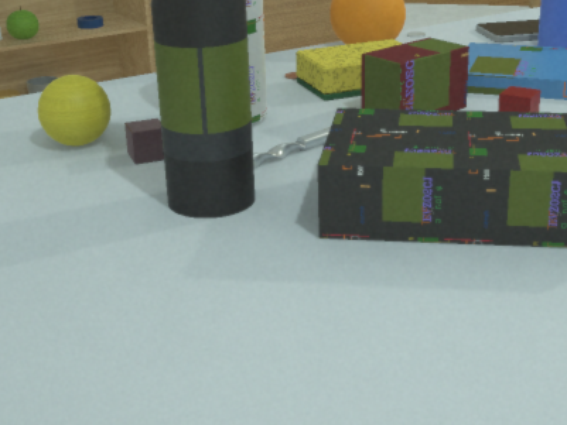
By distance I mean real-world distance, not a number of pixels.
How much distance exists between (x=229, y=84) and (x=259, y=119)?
0.645ft

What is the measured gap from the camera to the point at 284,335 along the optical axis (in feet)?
1.56

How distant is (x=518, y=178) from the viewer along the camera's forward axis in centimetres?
54.0

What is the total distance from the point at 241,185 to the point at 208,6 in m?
0.12

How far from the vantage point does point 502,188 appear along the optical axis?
544mm

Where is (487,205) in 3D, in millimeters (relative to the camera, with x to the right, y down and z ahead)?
(123, -4, 550)

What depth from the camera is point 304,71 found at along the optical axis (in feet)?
2.86

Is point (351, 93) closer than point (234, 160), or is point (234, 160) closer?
point (234, 160)

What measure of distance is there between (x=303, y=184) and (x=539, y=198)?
0.18 m

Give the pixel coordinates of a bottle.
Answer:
(201, 50)

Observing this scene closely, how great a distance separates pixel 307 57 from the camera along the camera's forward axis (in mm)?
863

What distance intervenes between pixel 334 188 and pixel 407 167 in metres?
0.05

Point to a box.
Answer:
(416, 76)

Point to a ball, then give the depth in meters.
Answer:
[74,110], 0.715 meters

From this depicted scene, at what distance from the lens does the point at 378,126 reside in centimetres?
61.6

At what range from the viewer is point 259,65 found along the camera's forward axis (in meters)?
0.76

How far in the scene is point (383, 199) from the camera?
1.835 feet

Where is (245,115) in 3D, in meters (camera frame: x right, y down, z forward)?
(-0.025, -0.064, 0.599)
